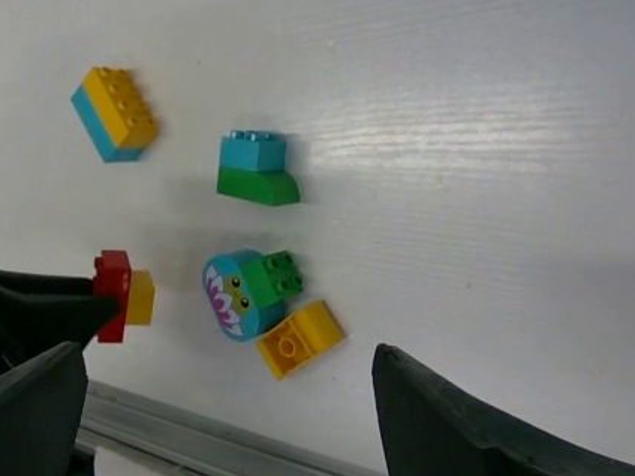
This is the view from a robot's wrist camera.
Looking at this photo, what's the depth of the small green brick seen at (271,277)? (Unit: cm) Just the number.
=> 38.9
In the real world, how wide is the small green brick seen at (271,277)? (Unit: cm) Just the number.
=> 3.5
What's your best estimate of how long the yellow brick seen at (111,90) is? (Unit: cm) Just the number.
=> 6.7
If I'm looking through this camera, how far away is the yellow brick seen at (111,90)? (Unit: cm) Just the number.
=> 44.7
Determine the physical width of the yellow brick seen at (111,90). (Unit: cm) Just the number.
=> 3.5
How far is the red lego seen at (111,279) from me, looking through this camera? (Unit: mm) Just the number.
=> 423
